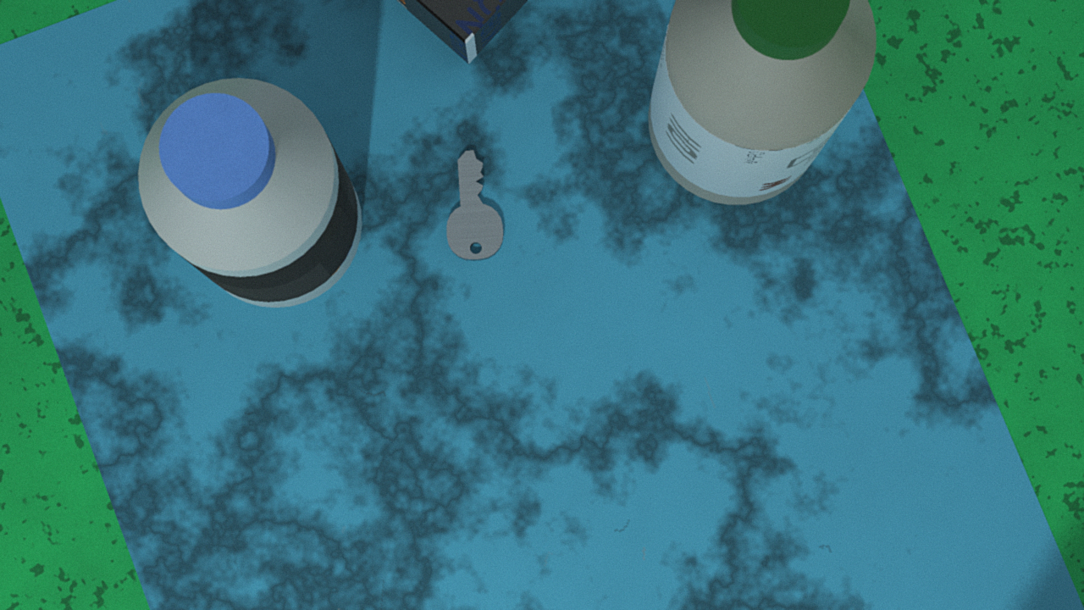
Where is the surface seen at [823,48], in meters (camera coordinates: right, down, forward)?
(0.076, -0.069, 0.510)

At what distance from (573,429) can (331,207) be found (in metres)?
0.123

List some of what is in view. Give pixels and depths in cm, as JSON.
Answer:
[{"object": "bottle", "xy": [251, 192], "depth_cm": 51.7}]

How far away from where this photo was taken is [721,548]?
24.49 inches

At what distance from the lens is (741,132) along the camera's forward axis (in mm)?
534

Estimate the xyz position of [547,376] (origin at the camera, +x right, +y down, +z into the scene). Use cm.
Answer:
(0.2, 2.4, 62.9)

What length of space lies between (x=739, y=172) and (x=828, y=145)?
6.9cm

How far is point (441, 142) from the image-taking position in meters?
0.639

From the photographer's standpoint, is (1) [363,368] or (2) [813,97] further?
(1) [363,368]

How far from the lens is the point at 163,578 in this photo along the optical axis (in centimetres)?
62.1

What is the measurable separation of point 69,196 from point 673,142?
20.6 cm

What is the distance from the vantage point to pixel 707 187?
0.618 metres

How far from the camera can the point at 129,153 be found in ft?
2.096

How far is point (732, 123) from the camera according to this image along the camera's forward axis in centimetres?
53.2

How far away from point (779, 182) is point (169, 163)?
20.2cm

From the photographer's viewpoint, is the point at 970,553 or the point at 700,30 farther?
the point at 970,553

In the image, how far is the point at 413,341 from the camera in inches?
24.83

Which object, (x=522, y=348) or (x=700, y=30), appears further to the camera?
(x=522, y=348)
